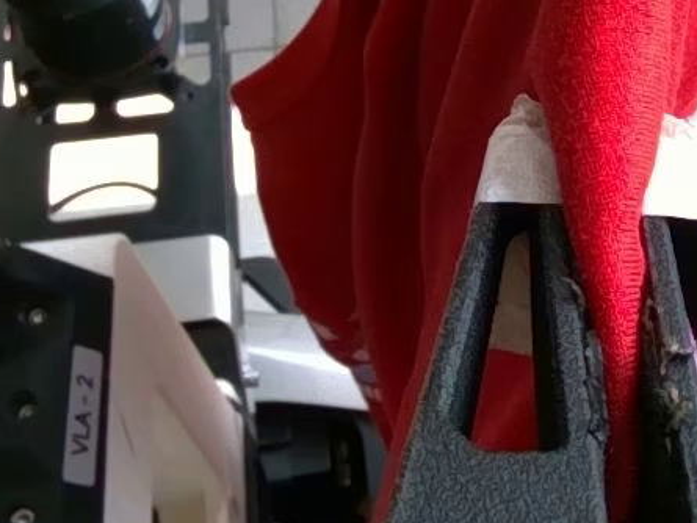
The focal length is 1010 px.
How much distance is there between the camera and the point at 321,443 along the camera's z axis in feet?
2.618

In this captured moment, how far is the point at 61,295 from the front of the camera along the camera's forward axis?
1.046 ft

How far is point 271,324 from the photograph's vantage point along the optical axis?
827 millimetres

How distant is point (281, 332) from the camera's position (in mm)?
816

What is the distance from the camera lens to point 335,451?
0.793m

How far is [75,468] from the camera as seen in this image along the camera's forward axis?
0.301m
